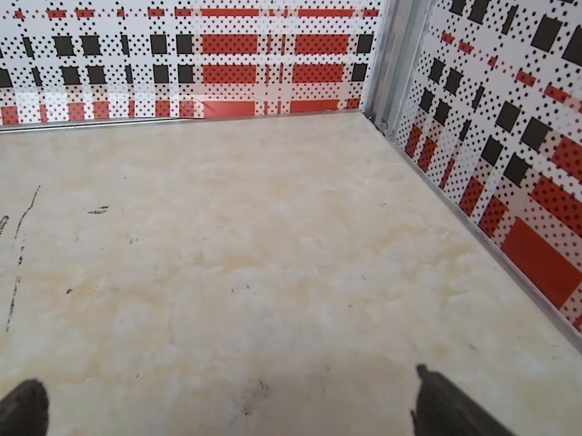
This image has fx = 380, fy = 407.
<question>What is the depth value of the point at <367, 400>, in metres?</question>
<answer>about 0.224 m</answer>
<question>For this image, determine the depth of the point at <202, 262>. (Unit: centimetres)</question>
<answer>about 28.4 cm</answer>
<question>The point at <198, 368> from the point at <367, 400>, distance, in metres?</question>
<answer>about 0.095 m</answer>
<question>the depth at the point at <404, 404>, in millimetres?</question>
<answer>about 226 mm</answer>
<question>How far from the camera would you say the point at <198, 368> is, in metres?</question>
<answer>about 0.222 m</answer>
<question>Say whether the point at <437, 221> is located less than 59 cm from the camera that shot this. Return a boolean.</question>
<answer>true</answer>
